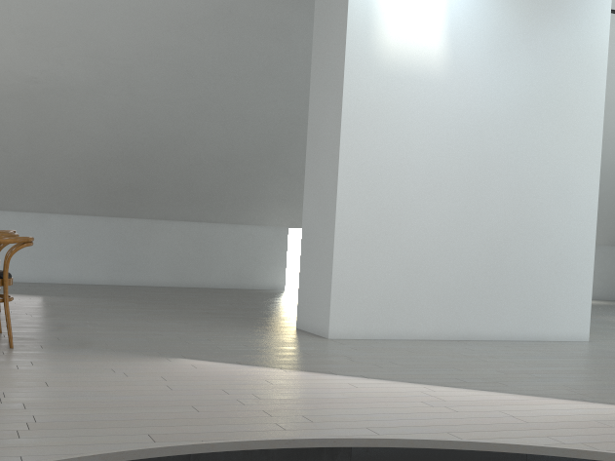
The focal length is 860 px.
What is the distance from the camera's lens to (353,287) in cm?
719

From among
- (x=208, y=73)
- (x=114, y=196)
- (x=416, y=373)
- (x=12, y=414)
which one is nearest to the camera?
(x=12, y=414)

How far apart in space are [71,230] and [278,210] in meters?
2.82

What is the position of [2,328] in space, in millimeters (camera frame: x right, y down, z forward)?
(-2320, 748, 6453)

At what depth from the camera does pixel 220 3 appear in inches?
348

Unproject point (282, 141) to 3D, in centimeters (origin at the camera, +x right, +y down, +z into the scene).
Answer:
(-32, -111, 1083)

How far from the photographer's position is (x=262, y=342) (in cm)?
662

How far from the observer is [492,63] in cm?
766

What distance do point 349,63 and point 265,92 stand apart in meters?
3.03

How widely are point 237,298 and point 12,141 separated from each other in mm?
3228

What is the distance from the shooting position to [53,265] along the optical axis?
439 inches

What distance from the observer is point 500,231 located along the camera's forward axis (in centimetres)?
774

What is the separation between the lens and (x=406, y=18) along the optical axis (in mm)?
7320

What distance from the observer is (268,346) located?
21.1ft

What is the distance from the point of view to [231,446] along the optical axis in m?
3.51

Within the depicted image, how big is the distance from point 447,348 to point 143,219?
229 inches

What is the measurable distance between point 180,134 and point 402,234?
3966 mm

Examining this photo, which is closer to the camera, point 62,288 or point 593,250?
point 593,250

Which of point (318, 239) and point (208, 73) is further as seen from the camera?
point (208, 73)

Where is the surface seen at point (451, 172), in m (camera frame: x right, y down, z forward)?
(1.24, -0.50, 7.53)

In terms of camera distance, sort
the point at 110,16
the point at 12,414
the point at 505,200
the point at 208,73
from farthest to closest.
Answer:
1. the point at 208,73
2. the point at 110,16
3. the point at 505,200
4. the point at 12,414

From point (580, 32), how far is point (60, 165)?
604cm
